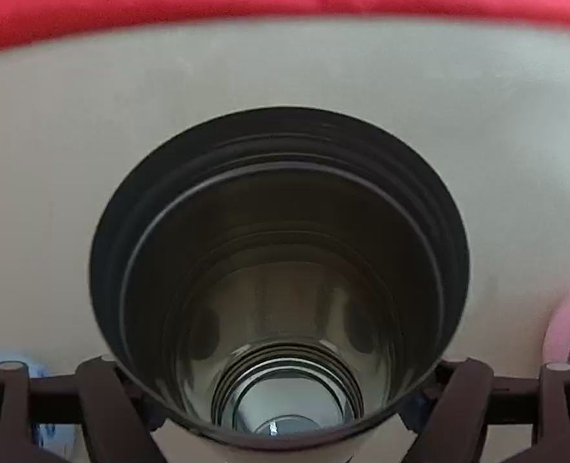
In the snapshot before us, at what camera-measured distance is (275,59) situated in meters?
0.30

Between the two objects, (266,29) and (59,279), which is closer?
(59,279)

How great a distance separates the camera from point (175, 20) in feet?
0.99

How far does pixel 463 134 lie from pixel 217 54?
0.560 ft

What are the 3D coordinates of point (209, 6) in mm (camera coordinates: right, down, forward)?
(-52, -154, 301)

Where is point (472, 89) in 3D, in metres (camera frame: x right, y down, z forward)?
(0.130, -0.098, 0.305)

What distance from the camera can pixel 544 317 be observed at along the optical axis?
28.0cm

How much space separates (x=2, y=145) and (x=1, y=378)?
0.25 m

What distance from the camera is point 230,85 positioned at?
29.6cm

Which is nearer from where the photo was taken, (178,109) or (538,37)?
(178,109)

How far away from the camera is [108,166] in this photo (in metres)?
0.28

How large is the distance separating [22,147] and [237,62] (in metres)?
0.15

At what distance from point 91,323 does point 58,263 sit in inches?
1.68

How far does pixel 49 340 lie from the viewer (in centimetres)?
26.1

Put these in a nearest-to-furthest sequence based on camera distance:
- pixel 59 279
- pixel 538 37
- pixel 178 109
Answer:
pixel 59 279 < pixel 178 109 < pixel 538 37

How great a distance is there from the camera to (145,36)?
0.30 metres

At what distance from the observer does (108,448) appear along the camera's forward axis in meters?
0.07

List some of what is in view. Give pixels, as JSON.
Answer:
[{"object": "black steel cup", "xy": [280, 279]}]
